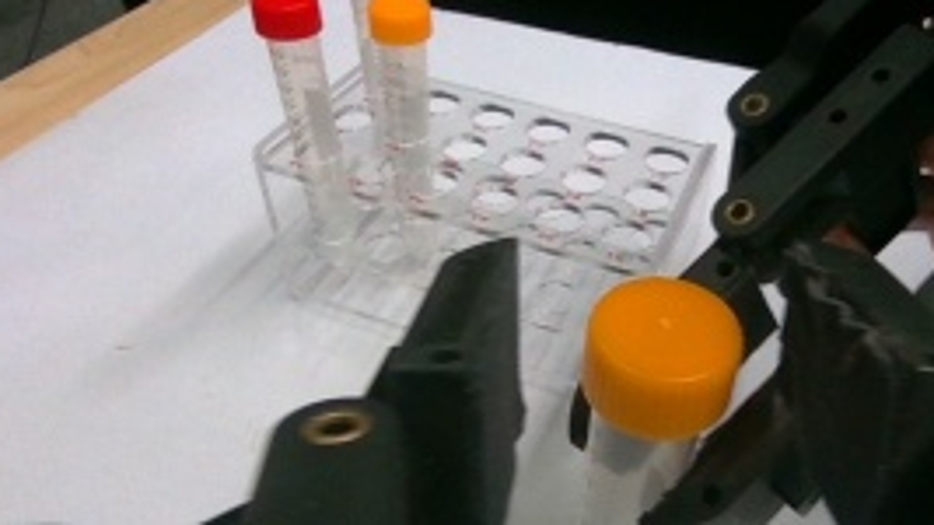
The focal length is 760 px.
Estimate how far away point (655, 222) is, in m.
0.26
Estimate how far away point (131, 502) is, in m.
0.25
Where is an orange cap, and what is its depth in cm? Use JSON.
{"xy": [662, 341], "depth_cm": 9.7}
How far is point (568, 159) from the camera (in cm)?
28.4
